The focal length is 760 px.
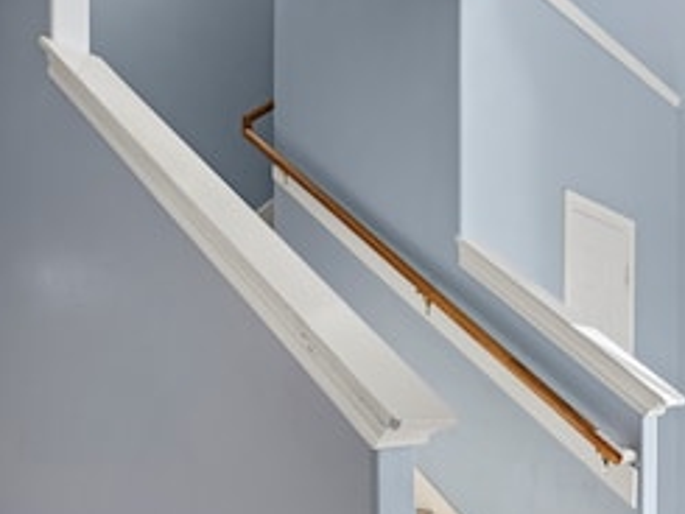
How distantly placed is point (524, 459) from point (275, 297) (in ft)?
4.46

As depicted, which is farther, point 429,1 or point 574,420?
point 429,1

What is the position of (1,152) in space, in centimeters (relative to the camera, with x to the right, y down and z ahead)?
(-105, -30, 254)

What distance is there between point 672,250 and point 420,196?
2.09 metres

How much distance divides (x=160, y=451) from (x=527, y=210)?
185cm

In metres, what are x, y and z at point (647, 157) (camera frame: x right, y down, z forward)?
(1.63, -0.50, 4.07)

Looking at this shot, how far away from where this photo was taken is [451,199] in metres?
2.75

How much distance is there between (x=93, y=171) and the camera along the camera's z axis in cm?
209

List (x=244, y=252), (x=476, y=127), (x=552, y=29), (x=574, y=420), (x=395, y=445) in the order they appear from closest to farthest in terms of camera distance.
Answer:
(x=395, y=445), (x=244, y=252), (x=574, y=420), (x=476, y=127), (x=552, y=29)

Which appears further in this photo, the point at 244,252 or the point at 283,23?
the point at 283,23

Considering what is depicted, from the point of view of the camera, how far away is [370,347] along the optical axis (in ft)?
4.53

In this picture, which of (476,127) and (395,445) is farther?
(476,127)

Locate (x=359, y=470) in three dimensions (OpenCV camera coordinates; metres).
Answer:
(0.03, 0.37, 1.25)

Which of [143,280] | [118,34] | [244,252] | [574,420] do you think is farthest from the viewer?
[118,34]

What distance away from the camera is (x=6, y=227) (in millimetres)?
2481

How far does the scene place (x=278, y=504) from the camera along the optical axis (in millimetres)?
1393

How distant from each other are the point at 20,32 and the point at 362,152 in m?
1.22

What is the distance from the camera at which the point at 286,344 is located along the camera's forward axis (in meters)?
1.41

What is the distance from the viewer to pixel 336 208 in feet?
9.85

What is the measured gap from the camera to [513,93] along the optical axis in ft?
9.89

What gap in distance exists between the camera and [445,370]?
104 inches

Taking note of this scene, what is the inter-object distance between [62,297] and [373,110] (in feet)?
4.73

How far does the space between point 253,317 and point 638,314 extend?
286cm
